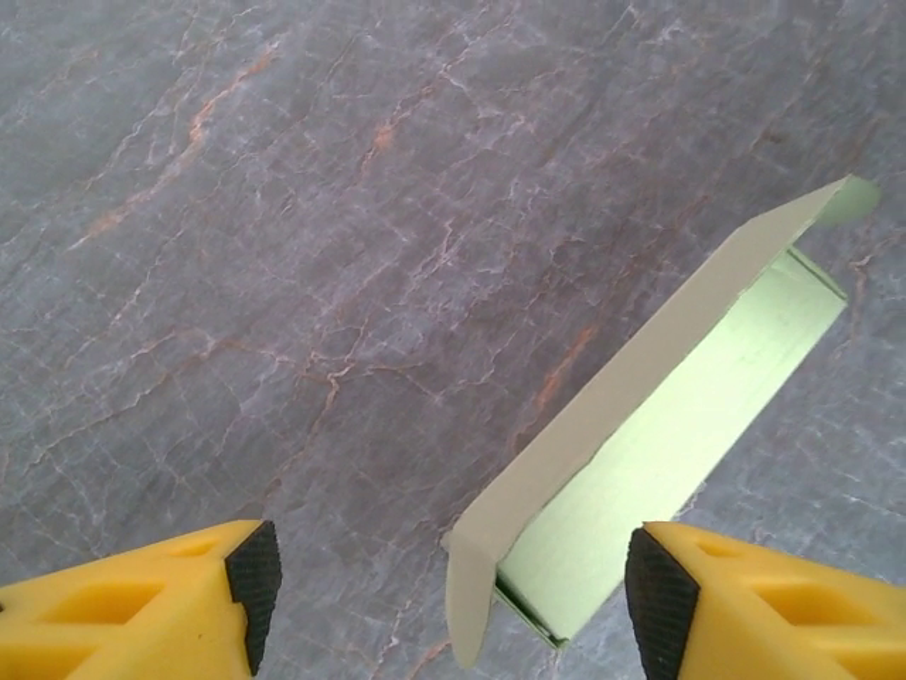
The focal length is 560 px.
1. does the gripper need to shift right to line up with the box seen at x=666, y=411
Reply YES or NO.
YES
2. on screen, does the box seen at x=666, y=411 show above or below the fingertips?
The box seen at x=666, y=411 appears above the fingertips in the camera image.
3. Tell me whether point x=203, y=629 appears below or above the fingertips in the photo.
Point x=203, y=629 appears below the fingertips in the photo.
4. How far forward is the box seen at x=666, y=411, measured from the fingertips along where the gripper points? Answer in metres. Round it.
That'd be 0.08m.
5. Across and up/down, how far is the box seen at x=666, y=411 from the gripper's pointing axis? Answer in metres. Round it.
It's 0.06m to the right and 0.02m down in the gripper's frame.
